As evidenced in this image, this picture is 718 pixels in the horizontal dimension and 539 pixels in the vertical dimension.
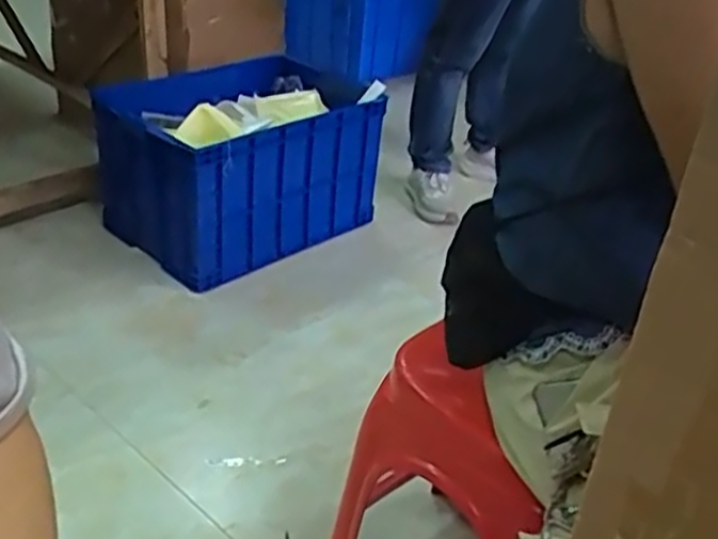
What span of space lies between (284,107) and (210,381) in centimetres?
66.1

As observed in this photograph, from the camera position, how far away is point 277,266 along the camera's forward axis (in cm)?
180.9

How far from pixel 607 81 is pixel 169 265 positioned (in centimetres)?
130.9

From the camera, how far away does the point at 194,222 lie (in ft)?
5.372

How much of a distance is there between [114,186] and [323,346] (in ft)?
1.960

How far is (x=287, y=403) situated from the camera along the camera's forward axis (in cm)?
153.9

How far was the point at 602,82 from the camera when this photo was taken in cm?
60.8

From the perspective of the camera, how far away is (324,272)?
184.5 centimetres

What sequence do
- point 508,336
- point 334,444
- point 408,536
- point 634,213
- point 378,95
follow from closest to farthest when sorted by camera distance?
point 634,213 → point 508,336 → point 408,536 → point 334,444 → point 378,95

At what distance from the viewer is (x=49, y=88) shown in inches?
87.58

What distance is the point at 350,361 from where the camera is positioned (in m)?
1.619

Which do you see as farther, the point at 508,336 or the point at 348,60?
the point at 348,60

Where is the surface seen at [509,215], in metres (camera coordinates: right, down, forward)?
(0.138, -0.050, 0.740)

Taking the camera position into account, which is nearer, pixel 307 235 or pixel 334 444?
pixel 334 444

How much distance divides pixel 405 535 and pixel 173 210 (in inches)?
32.22

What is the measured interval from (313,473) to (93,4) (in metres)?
1.202

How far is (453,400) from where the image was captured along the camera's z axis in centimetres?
87.0

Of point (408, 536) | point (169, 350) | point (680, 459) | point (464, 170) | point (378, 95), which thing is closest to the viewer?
point (680, 459)

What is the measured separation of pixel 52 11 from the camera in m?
2.087

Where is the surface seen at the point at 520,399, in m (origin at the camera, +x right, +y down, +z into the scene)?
(0.151, 0.122, 0.756)

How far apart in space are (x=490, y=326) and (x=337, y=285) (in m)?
1.055

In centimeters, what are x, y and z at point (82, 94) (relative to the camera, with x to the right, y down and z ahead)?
(-73.7, -46.7, 214.4)

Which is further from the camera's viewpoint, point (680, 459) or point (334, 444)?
point (334, 444)
